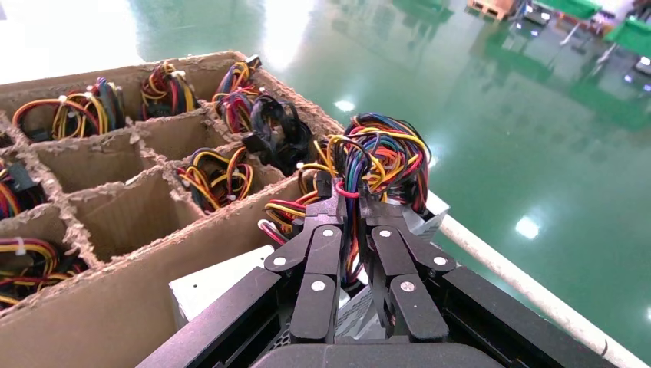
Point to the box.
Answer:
[215, 287]

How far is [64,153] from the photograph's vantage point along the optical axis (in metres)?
0.328

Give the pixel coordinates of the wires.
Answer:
(384, 153)

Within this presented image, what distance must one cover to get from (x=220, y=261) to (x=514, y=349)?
0.885 ft

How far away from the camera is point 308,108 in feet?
1.439

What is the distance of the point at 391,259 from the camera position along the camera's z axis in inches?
4.00

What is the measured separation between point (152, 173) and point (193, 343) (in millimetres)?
292

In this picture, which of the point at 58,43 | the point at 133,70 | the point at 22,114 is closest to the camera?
the point at 22,114

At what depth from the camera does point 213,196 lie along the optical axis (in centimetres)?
34.4

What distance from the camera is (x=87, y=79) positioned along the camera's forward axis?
0.385 metres

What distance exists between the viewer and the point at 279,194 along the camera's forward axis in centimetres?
32.5

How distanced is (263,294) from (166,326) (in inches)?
10.36

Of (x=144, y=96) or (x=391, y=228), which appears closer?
(x=391, y=228)

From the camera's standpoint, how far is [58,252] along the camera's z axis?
281 mm

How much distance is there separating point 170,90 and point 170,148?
0.072 metres

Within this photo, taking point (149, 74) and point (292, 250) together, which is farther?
point (149, 74)

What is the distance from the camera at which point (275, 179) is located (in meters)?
0.366

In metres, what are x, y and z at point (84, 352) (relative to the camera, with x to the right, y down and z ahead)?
(-0.182, 0.123, 0.247)

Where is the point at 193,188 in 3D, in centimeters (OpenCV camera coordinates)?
(-13.2, 0.1, 32.7)
